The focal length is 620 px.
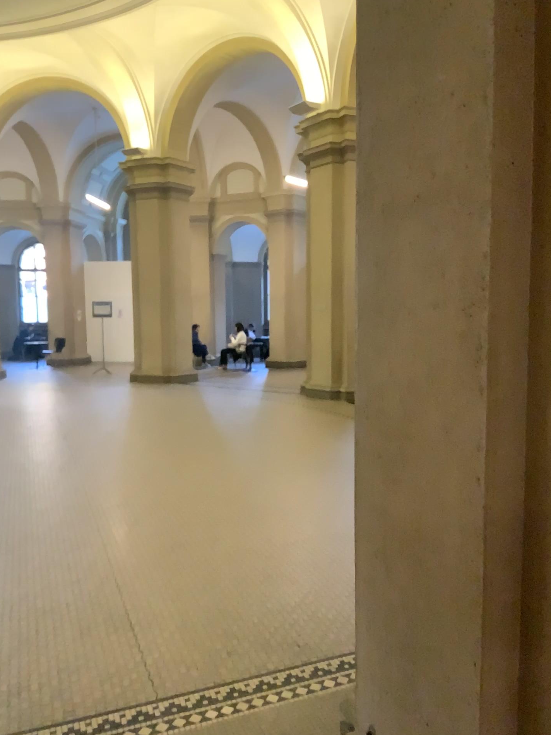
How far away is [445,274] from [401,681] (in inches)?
40.1

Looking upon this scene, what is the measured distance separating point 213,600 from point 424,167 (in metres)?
2.59

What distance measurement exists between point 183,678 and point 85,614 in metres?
0.78

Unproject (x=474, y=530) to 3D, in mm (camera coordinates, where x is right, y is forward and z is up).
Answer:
(412, 1294, -337)

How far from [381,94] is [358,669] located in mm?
1557

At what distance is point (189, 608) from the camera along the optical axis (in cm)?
317

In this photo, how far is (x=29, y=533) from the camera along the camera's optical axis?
424cm

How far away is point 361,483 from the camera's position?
1.71 metres

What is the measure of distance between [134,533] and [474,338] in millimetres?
3476

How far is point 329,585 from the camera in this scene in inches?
135

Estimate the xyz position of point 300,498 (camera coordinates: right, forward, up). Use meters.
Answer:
(0.20, 4.99, -1.04)

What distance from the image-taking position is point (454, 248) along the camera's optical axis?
1312mm

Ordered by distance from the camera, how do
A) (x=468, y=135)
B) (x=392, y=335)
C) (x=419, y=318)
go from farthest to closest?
1. (x=392, y=335)
2. (x=419, y=318)
3. (x=468, y=135)

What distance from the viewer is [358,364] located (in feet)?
5.59

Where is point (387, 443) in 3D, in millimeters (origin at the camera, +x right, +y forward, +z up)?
(283, 1583, -192)

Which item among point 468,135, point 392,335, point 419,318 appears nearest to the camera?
point 468,135

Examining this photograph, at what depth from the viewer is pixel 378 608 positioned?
1.67 meters

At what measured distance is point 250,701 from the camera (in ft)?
8.02

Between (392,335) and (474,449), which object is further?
(392,335)

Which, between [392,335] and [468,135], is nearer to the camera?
[468,135]

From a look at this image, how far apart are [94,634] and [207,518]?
1.64 meters

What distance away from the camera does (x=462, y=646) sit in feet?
4.38
